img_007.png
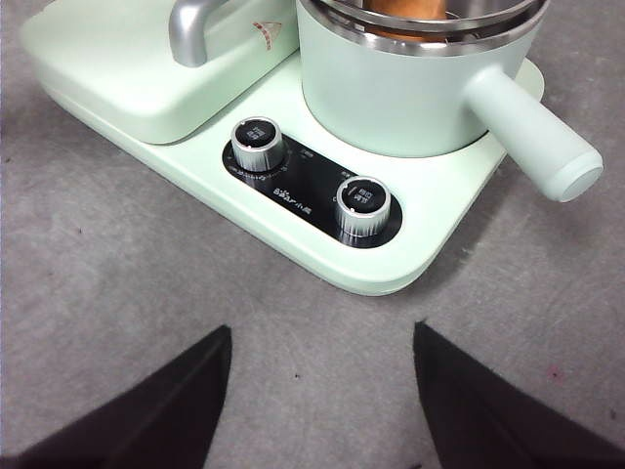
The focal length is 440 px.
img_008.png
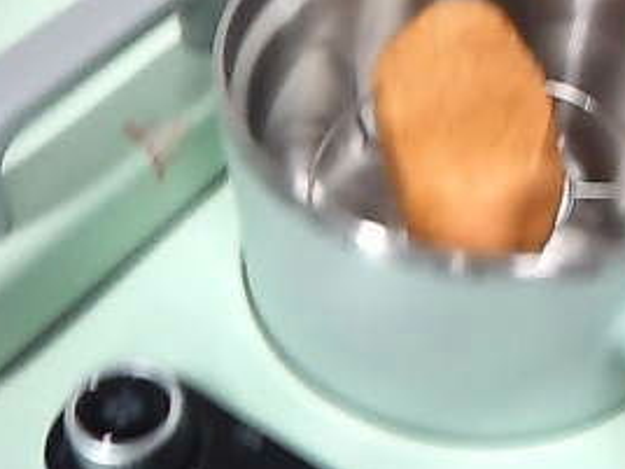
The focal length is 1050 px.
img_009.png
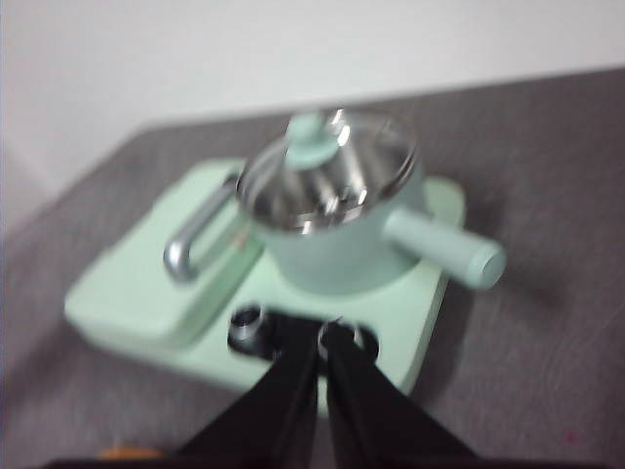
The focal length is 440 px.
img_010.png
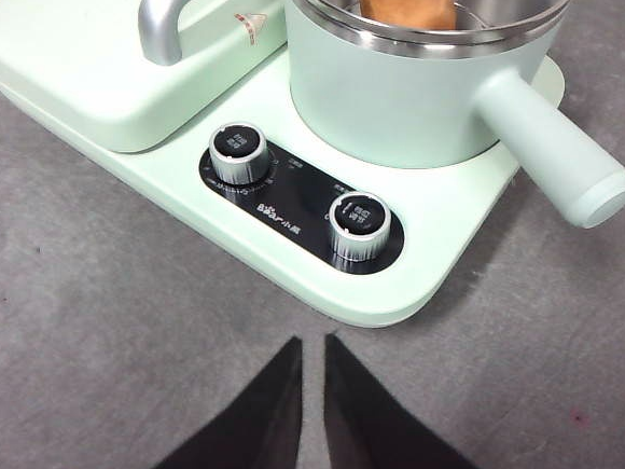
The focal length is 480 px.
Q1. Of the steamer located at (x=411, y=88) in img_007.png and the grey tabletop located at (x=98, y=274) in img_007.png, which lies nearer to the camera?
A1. Closer: the steamer

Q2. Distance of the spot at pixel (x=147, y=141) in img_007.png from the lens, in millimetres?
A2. It's about 307 mm away.

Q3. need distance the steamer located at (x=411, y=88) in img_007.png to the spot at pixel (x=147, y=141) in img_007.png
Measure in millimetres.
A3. My estimate is 182 mm.

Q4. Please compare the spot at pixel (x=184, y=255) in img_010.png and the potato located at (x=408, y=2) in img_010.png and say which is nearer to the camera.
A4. The potato located at (x=408, y=2) in img_010.png is nearer.

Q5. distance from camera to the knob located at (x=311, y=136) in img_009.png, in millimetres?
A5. It's 342 mm away.

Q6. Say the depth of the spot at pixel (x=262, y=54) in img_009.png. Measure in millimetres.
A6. About 811 mm from the camera.

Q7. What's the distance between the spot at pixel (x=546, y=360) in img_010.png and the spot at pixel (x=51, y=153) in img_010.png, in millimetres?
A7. Best guess: 377 mm.

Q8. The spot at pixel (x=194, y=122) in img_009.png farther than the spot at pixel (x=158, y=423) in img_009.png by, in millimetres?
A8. I'd say 563 mm.

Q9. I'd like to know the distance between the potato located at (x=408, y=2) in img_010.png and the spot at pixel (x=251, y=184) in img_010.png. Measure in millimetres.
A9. My estimate is 130 mm.

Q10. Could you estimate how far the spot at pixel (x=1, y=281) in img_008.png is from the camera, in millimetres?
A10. It's 313 mm away.

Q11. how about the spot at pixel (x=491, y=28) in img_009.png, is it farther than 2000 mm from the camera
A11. No

